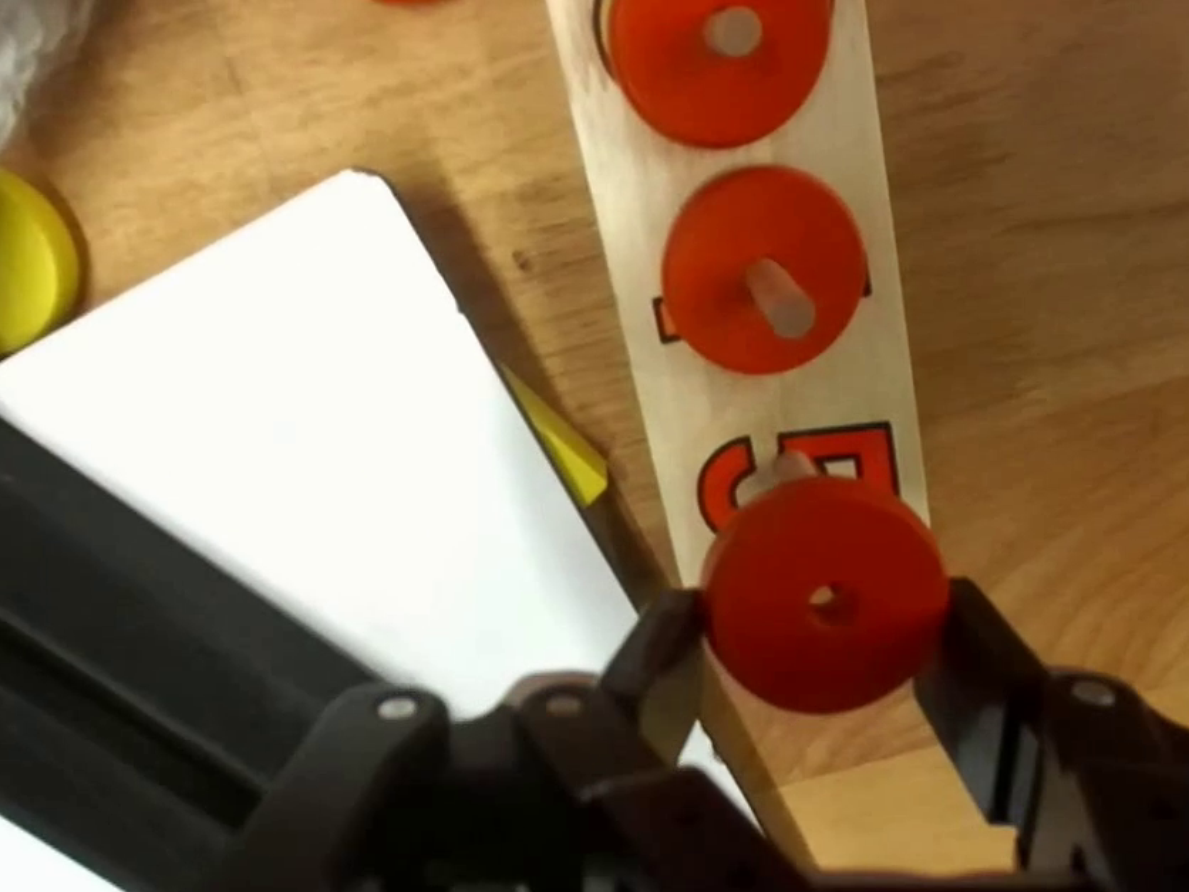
Query: Is the orange-red disc narrow enough to fit between gripper fingers that open to 1.9 centimetres?
[A] Yes
[B] No
Result: [B] No
Query: If you use the white board at column 302, row 446 as a reference, is the pale wooden rack at column 701, row 393 on the left or the right in the photo?
[A] left
[B] right
Result: [B] right
Query: Seen from the wrist camera, is moving the orange-red disc toward the white board at column 302, row 446 a move to the right or to the left?
[A] right
[B] left
Result: [B] left
Query: Using the orange-red disc as the origin, is the pale wooden rack at column 701, row 393 up or down along the image's vertical axis?
[A] down
[B] up
Result: [B] up
